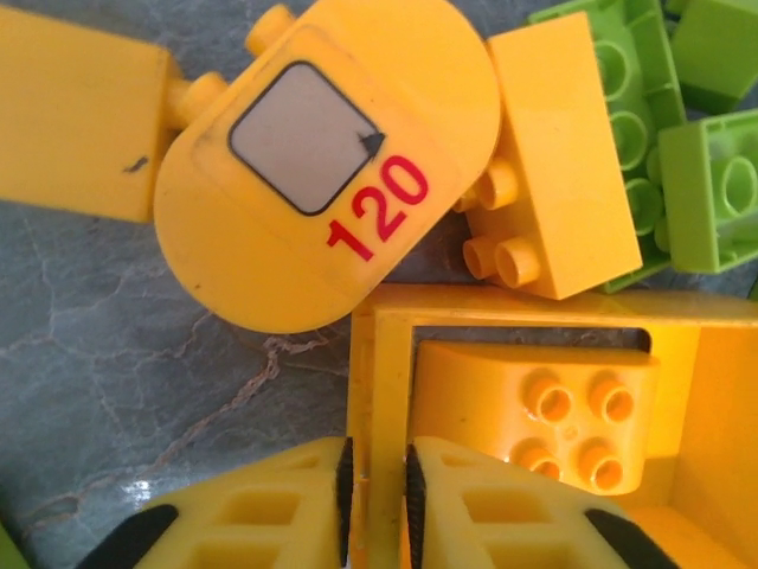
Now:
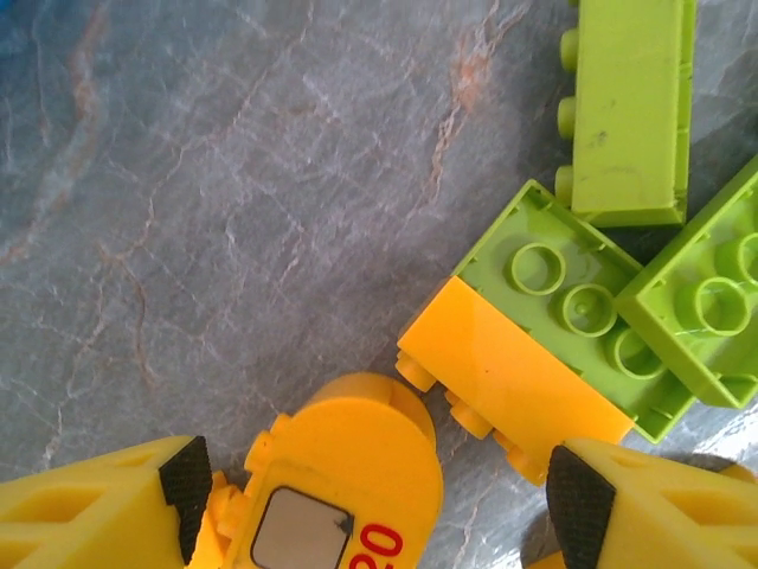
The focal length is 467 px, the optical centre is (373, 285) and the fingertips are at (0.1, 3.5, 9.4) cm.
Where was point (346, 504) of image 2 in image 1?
[378, 118]
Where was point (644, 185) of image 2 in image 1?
out of view
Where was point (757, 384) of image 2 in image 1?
[735, 260]
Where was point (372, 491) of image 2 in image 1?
[415, 114]
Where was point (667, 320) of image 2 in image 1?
[708, 173]
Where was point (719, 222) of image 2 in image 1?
out of view
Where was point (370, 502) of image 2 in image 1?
[408, 126]
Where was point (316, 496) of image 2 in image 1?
[346, 93]
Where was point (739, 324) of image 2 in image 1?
[744, 208]
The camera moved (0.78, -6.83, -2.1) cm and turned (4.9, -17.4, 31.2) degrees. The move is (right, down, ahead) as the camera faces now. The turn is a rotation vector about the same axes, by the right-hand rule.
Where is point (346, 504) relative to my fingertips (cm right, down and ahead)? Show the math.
In image 1: (378, 118)
Lens distortion: small
Corrected for the turn = (378, 118) rotated by (-4.9, 17.4, -31.2) degrees = (437, 141)
Shift in y = 141 − 504 = -363 px
Pixels from centre = 141 − 285 = -144 px
Depth = (focal length × move down − pixels from centre × move ahead) / shift = (467 × (-6.83) − (-144) × (-2.1)) / (-363) = (-3189.61 − 302.4) / (-363) = -3492.01 / (-363) = 9.6 cm
Right of the camera = (x − centre x) × depth / focal length = (346 − 373) × 9.6 / 467 = -0.6 cm
Down from the camera = (y − centre y) × depth / focal length = (504 − 285) × 9.6 / 467 = 4.5 cm
From the fingertips = (right, down, depth) − fingertips = (-0.6, 4.5, 9.6) − (0.1, 3.5, 9.4) = (-0.7, 1.0, 0.2) cm
If I closed now, would that point be between the fingertips? maybe
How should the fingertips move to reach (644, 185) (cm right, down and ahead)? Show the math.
In image 1: out of view, so can't triangulate
Depth ≈ 9.4 cm
Right of the camera = (x − centre x) × depth / focal length = (644 − 373) × 9.4 / 467 = 5.5 cm
Down from the camera = (y − centre y) × depth / focal length = (185 − 285) × 9.4 / 467 = -2.0 cm
From the fingertips = (right, down, depth) − fingertips = (5.5, -2.0, 9.4) − (0.1, 3.5, 9.4) = (5.4, -5.5, 0.0) cm
If I closed now, would that point be between the fingertips? no
